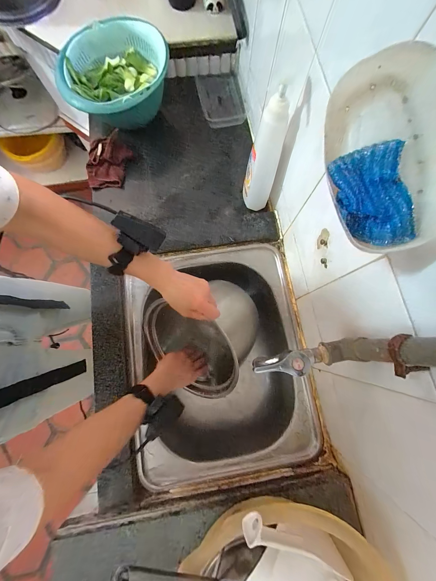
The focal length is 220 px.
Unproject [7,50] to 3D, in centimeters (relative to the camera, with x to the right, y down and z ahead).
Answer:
(-67.2, -76.7, 70.1)

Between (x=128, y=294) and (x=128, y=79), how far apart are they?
544 millimetres

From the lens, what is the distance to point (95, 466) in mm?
282

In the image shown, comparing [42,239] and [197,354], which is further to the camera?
[197,354]

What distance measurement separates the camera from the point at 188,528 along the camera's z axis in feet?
1.198

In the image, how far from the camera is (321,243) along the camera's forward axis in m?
0.351

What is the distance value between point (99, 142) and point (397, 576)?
3.161 ft

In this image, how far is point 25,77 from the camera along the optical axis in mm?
936

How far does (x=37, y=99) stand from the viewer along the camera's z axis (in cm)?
97.5

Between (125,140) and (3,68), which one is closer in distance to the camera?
(125,140)

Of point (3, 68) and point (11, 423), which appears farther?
point (3, 68)

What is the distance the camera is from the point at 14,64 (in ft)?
3.008

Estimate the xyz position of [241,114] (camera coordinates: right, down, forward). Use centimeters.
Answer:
(6.4, -48.3, 60.1)

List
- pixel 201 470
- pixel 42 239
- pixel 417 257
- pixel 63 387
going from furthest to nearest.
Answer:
pixel 63 387 > pixel 201 470 > pixel 42 239 > pixel 417 257

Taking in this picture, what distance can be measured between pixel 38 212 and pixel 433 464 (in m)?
0.523

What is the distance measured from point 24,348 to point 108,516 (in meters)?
0.347

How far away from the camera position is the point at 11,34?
2.145ft

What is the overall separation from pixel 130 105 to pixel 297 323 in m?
0.626

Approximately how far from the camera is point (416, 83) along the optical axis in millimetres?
169

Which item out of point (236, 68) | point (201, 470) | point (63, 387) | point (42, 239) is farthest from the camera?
point (236, 68)

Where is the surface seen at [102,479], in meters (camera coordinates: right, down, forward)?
(-0.219, 0.358, 0.414)

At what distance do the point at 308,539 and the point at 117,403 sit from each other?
1.092 feet

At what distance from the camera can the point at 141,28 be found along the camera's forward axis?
0.525 meters
